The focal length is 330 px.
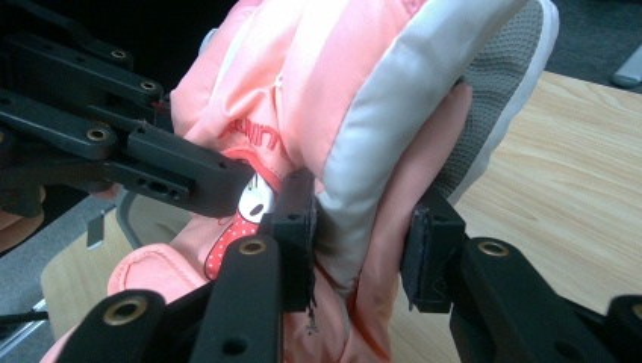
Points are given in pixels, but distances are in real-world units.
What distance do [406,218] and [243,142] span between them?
0.05 m

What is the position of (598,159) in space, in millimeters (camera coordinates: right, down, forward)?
(262, -20, 308)

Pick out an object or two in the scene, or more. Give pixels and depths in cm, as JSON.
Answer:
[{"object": "glove", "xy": [356, 91], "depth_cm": 7.0}]

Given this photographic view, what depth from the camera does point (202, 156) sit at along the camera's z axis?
0.09 m

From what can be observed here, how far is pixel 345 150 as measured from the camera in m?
0.07

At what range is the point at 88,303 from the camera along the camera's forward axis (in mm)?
368

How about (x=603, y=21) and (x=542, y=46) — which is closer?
(x=542, y=46)

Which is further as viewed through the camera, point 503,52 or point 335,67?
point 503,52

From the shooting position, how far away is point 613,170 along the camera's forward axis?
0.30m

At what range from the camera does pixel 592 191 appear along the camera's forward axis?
292 millimetres

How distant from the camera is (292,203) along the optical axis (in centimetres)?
7.9

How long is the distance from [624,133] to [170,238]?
47.4 centimetres

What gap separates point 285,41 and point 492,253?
0.242ft

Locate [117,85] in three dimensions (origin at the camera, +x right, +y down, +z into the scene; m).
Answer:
(-0.077, -0.036, 0.123)

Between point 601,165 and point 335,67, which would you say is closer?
point 335,67

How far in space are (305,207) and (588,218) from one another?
310 mm

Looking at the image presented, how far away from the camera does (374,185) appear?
7.8cm

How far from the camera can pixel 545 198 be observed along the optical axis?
29.9cm
